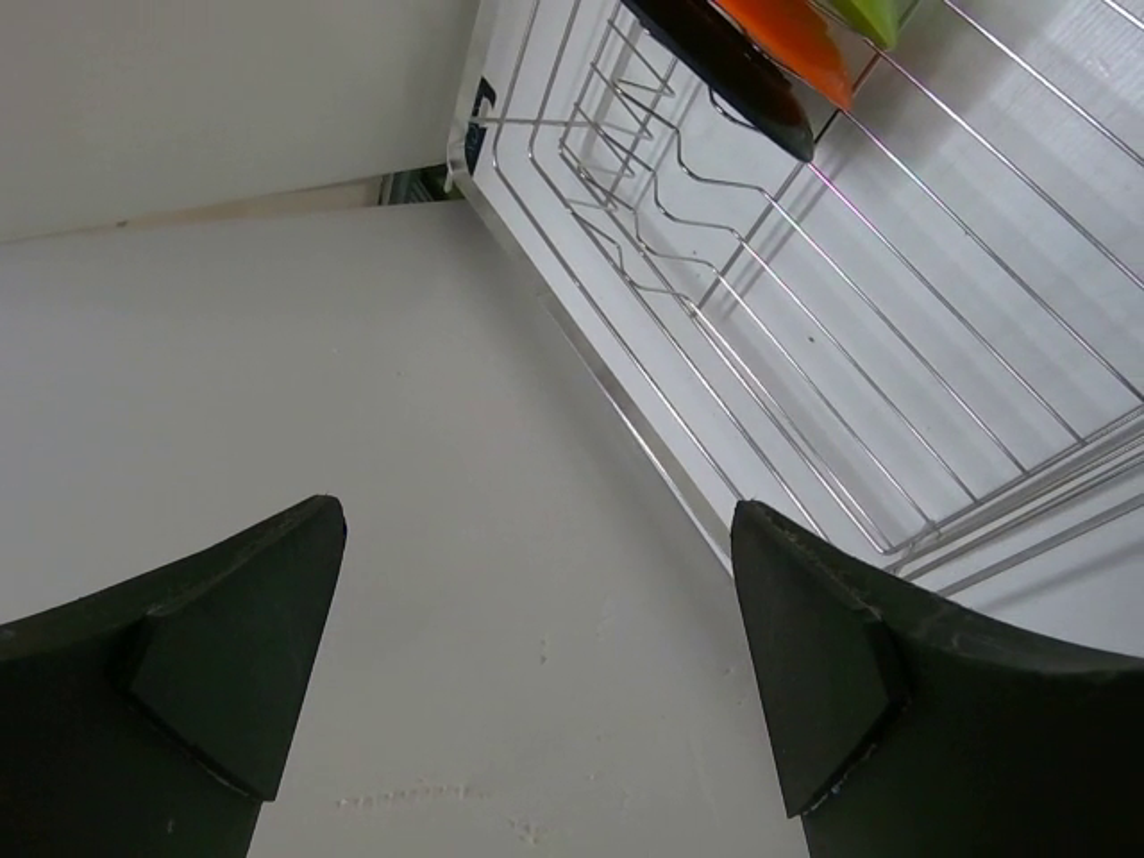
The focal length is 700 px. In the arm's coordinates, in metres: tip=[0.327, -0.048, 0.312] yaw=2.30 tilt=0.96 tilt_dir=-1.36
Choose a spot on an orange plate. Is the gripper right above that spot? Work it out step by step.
Orange plate: pixel (783, 27)
Where the gripper would land: (1067, 285)
Gap right in the picture ≈ -0.084 m
Gap up in the picture ≈ 0.101 m
Picture right, in the arm's axes = (cos(yaw), sin(yaw)) = (cos(2.30), sin(2.30)) = (-0.666, 0.746)
Picture up, in the arm's axes = (-sin(yaw), cos(yaw)) = (-0.746, -0.666)
Move = gap right × picture right + gap up × picture up = -0.084 × (-0.666, 0.746) + 0.101 × (-0.746, -0.666) = (-0.019, -0.130) m
Target = tip + move = (0.327, -0.048) + (-0.019, -0.130) = (0.308, -0.178) m
Distance to move = √((-0.019)² + (-0.130)²) = 0.131 m
Lined up (within 0.02 m)? 0.131 ≥ 0.02, so no
